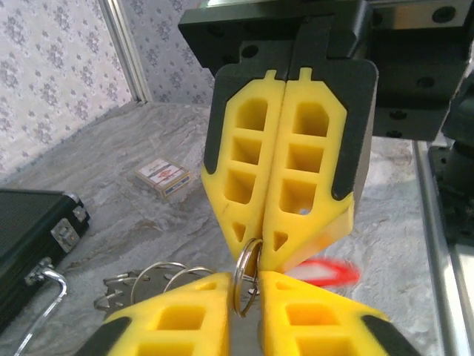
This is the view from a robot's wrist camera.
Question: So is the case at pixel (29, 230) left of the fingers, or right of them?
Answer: Left.

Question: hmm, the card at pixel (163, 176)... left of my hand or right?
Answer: Left.

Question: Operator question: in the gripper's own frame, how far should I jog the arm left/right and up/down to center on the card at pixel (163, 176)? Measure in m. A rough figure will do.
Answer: Left by 0.13 meters; down by 0.13 meters.

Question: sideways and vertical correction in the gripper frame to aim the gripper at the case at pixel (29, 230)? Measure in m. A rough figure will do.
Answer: Left by 0.25 meters; down by 0.13 meters.

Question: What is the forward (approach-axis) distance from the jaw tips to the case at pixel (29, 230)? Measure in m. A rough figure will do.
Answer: About 0.20 meters.

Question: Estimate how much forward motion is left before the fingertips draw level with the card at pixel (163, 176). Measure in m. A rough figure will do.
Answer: About 0.35 meters.

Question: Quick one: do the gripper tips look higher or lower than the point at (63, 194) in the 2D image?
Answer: Lower.

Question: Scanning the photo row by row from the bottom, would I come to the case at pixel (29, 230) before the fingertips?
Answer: No.

